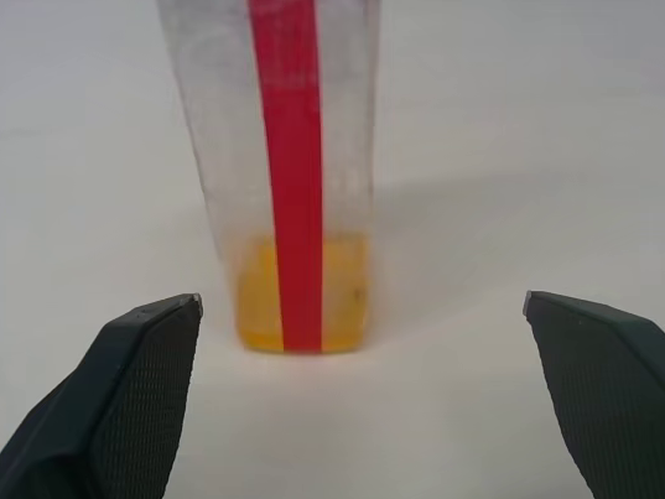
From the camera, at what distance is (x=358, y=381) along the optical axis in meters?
0.140

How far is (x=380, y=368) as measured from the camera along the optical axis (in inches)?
5.64

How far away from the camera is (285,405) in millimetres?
133

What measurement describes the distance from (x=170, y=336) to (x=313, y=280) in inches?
2.56

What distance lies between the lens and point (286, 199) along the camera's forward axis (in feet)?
0.420

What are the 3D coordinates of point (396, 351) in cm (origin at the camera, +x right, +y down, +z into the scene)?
(2.0, 3.1, 14.8)

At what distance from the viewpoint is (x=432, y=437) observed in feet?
0.398

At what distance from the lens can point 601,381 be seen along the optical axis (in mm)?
77

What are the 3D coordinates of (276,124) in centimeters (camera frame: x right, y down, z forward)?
(-1.3, -3.0, 11.7)

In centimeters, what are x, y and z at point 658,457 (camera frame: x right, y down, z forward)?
(4.4, 2.8, 6.5)

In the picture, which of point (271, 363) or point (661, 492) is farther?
point (271, 363)

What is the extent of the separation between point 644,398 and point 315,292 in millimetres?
92

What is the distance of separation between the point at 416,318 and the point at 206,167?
8.0 cm

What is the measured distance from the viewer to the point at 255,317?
148mm

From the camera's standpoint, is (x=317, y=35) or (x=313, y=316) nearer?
(x=317, y=35)

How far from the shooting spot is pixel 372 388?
138 millimetres

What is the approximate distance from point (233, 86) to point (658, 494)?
10.8 cm

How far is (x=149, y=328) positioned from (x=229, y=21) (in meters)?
0.068

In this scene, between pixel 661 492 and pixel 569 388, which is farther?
pixel 569 388

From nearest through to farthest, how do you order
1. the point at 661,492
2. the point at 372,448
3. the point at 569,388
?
the point at 661,492
the point at 569,388
the point at 372,448

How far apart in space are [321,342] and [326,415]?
26 millimetres

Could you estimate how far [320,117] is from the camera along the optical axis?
0.383ft

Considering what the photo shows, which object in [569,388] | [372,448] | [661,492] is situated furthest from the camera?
[372,448]
